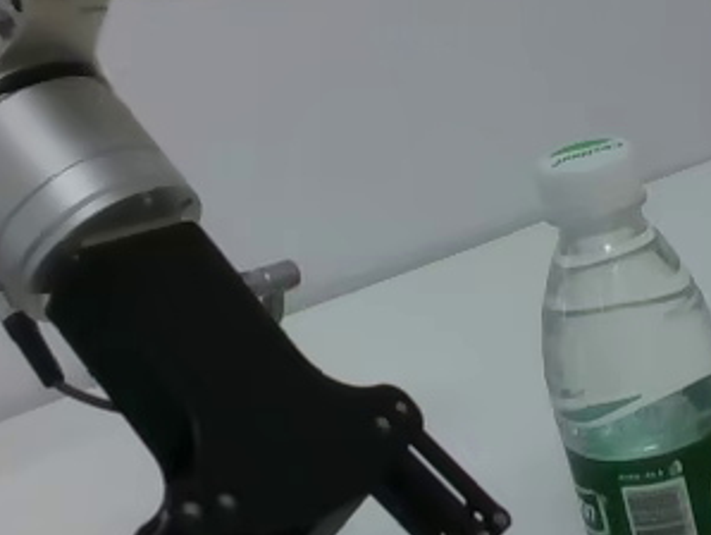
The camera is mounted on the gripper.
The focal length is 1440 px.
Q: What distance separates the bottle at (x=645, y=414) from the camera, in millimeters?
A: around 456 mm
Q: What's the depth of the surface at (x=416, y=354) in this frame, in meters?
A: around 0.804 m
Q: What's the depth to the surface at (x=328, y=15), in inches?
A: around 34.6 in
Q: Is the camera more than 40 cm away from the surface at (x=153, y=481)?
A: yep
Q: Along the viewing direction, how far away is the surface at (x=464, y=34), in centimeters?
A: around 90.1 cm
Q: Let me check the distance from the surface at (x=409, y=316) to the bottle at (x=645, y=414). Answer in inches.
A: around 16.1 in
